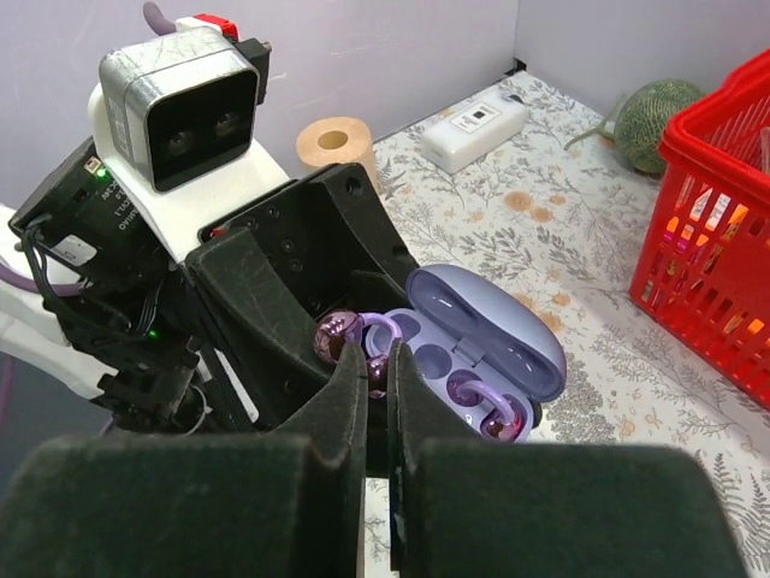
In camera coordinates, the glossy purple earbud near (341, 328) has a depth of 15.4cm.
The camera depth at the lavender charging case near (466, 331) is 15.9cm.
Seen from the wrist camera, the glossy purple earbud near (341, 328) is offset from the fingertips by 1.3cm to the left.
